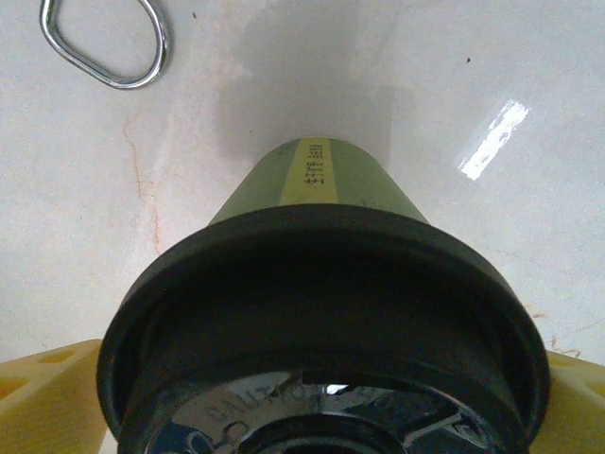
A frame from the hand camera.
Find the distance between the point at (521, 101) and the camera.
147 mm.
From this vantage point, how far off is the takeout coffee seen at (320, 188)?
86 mm.
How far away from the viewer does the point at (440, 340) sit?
55 mm.
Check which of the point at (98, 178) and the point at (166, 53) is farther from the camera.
The point at (98, 178).
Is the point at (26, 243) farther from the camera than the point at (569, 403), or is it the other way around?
The point at (26, 243).
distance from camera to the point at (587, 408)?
64 mm.
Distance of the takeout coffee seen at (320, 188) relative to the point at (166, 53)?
99 mm.
